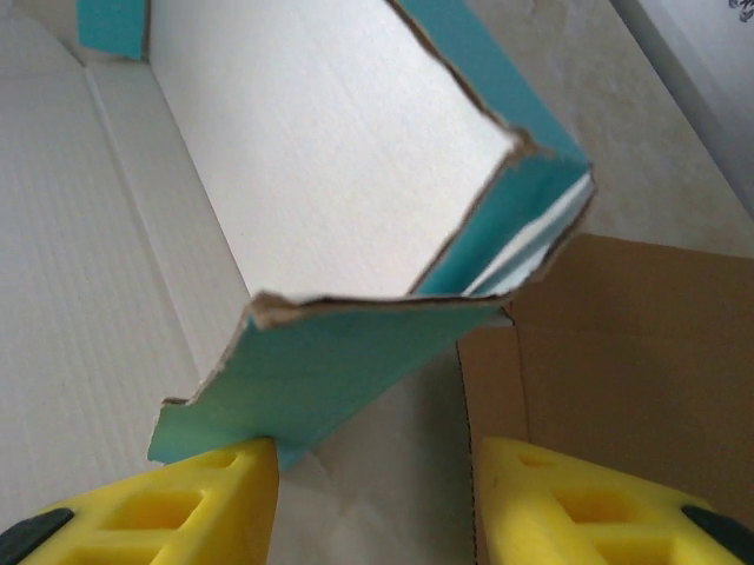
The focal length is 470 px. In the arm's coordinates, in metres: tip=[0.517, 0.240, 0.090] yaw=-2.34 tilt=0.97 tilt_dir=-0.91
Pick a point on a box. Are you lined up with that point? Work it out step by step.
Box: pixel (619, 370)
Spot straight below the gripper: (335, 494)
Offset right in the image ≈ 0.115 m
Offset up in the image ≈ 0.048 m
Image right, in the arm's axes = (cos(yaw), sin(yaw)) = (cos(-2.34), sin(-2.34)) = (-0.696, -0.718)
Image up, in the arm's axes = (-sin(yaw), cos(yaw)) = (0.718, -0.696)
Move = offset right × image right + offset up × image up = 0.115 × (-0.696, -0.718) + 0.048 × (0.718, -0.696) = (-0.046, -0.116) m
Target = tip + move = (0.517, 0.240) + (-0.046, -0.116) = (0.471, 0.124) m
Distance to move = √((-0.046)² + (-0.116)²) = 0.125 m
Lined up (within 0.02 m)? 0.125 ≥ 0.02, so no
